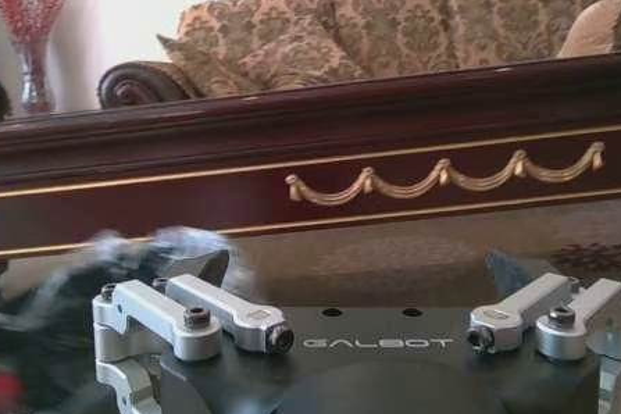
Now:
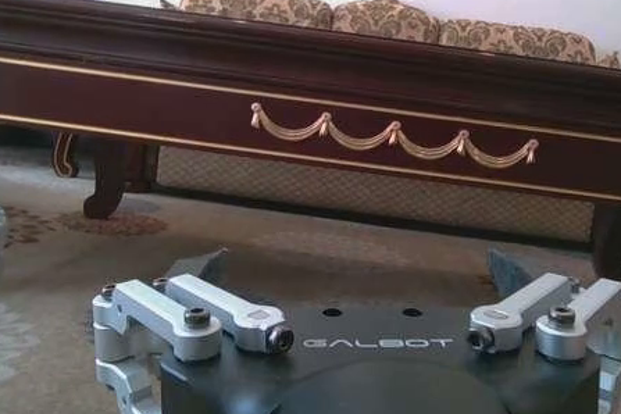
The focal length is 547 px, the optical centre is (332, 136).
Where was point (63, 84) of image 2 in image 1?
[88, 202]
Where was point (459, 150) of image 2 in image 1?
[518, 173]
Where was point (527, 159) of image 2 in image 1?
[594, 164]
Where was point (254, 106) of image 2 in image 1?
[289, 179]
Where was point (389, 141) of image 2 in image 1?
[441, 180]
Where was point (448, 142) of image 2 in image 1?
[504, 167]
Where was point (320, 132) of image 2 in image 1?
[365, 189]
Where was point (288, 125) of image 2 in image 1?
[330, 190]
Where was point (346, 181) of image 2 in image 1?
hidden
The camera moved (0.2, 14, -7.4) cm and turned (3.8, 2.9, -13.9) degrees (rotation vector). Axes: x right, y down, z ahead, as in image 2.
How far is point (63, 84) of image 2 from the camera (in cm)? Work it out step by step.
Match in image 1: (88, 202)
Lens distortion: small
Without the rotation = (88, 202) rotated by (-3.8, -2.9, 13.9) degrees = (39, 175)
Shift in y = 175 - 84 = 91 px
Pixels from centre = 175 - 136 = 39 px
Depth = (focal length × move down - pixels from centre × move ahead) / shift = (547 × 14 - 39 × (-7.4)) / 91 = (7658 - (-288.6)) / 91 = 7946.6 / 91 = 87.3 cm
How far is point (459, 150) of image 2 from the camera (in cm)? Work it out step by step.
Match in image 1: (518, 173)
Lens distortion: small
Without the rotation = (518, 173) rotated by (-3.8, -2.9, 13.9) degrees = (471, 249)
Shift in y = 249 - 150 = 99 px
Pixels from centre = 249 - 136 = 113 px
Depth = (focal length × move down - pixels from centre × move ahead) / shift = (547 × 14 - 113 × (-7.4)) / 99 = (7658 - (-836.2)) / 99 = 8494.2 / 99 = 85.8 cm
